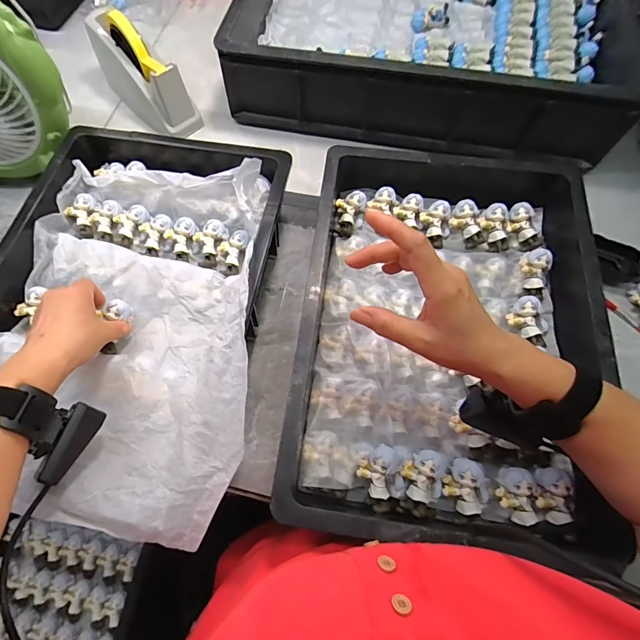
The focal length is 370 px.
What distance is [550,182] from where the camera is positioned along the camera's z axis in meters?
0.471

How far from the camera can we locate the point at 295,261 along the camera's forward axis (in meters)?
0.515

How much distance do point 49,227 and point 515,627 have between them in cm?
57.3

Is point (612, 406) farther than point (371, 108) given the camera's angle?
No

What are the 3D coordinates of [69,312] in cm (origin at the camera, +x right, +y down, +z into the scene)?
(-22.4, -0.6, 31.4)

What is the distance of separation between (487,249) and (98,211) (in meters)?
0.501

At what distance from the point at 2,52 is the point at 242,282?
38.2cm

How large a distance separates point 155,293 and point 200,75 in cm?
46.8

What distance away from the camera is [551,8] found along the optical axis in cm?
62.9

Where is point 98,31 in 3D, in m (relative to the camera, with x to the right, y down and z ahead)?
(-0.337, -0.434, 0.559)

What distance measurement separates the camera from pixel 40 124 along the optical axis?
1.541 ft

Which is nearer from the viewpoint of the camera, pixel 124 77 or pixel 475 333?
pixel 475 333

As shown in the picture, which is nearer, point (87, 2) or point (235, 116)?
point (235, 116)

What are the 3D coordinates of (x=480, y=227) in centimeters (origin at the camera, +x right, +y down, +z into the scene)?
(19.8, -11.4, 48.5)

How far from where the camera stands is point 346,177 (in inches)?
19.57

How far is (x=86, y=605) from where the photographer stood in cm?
56.6

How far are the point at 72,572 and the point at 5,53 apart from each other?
29.93 inches

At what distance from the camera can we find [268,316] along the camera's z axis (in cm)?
47.9

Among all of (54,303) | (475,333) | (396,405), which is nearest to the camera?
(475,333)

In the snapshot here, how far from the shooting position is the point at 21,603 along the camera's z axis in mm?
572

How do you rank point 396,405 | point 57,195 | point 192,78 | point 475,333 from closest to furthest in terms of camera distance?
point 475,333
point 396,405
point 57,195
point 192,78

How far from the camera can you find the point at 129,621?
0.519 metres

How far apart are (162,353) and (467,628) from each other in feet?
1.140
